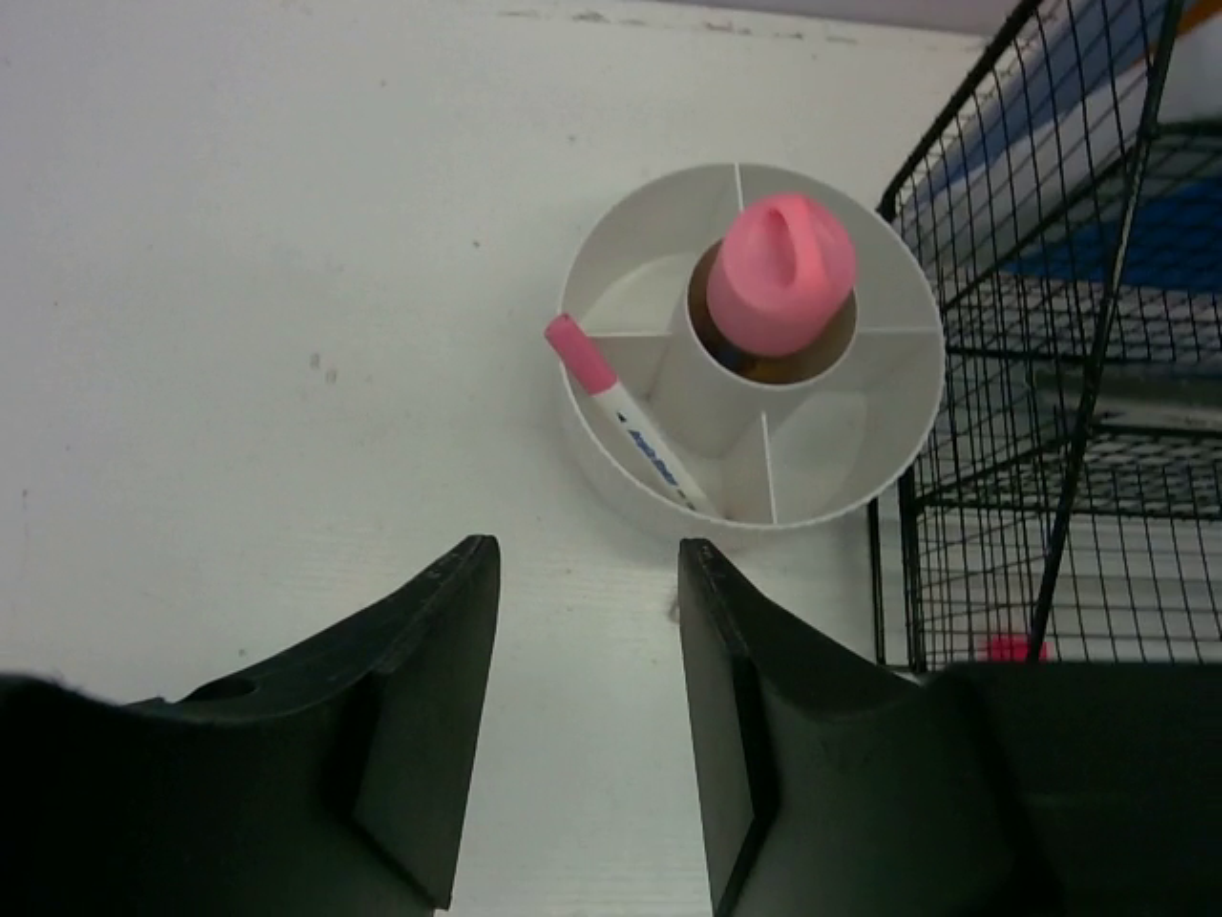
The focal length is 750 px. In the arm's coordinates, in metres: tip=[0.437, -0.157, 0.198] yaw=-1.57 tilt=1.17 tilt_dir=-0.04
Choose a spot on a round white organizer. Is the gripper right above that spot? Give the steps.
Round white organizer: pixel (787, 457)
Spot straight below the gripper: (568, 626)
Offset right in the image ≈ 0.095 m
Offset up in the image ≈ 0.071 m
Image right, in the arm's axes = (cos(yaw), sin(yaw)) = (cos(-1.57), sin(-1.57)) = (0.001, -1.000)
Image up, in the arm's axes = (-sin(yaw), cos(yaw)) = (1.000, 0.001)
Move = offset right · image right + offset up · image up = 0.095 · (0.001, -1.000) + 0.071 · (1.000, 0.001) = (0.071, -0.095) m
Goal = tip + move = (0.437, -0.157) + (0.071, -0.095) = (0.508, -0.252) m
Length of the move = √(0.071² + (-0.095)²) = 0.119 m
Lined up (within 0.02 m)? 0.119 ≥ 0.02, so no
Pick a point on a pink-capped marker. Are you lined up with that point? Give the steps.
Pink-capped marker: pixel (569, 342)
Spot straight below the gripper: (568, 626)
Offset right in the image ≈ -0.003 m
Offset up in the image ≈ 0.089 m
Image right, in the arm's axes = (cos(yaw), sin(yaw)) = (cos(-1.57), sin(-1.57)) = (0.001, -1.000)
Image up, in the arm's axes = (-sin(yaw), cos(yaw)) = (1.000, 0.001)
Move = offset right · image right + offset up · image up = -0.003 · (0.001, -1.000) + 0.089 · (1.000, 0.001) = (0.089, 0.003) m
Goal = tip + move = (0.437, -0.157) + (0.089, 0.003) = (0.526, -0.154) m
Length of the move = √(0.089² + 0.003²) = 0.089 m
Lined up (within 0.02 m)? 0.089 ≥ 0.02, so no
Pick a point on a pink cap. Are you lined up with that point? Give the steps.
Pink cap: pixel (783, 277)
Spot straight below the gripper: (568, 626)
Offset right in the image ≈ 0.058 m
Offset up in the image ≈ 0.087 m
Image right, in the arm's axes = (cos(yaw), sin(yaw)) = (cos(-1.57), sin(-1.57)) = (0.001, -1.000)
Image up, in the arm's axes = (-sin(yaw), cos(yaw)) = (1.000, 0.001)
Move = offset right · image right + offset up · image up = 0.058 · (0.001, -1.000) + 0.087 · (1.000, 0.001) = (0.087, -0.058) m
Goal = tip + move = (0.437, -0.157) + (0.087, -0.058) = (0.524, -0.215) m
Length of the move = √(0.087² + (-0.058)²) = 0.105 m
Lined up (within 0.02 m)? 0.105 ≥ 0.02, so no
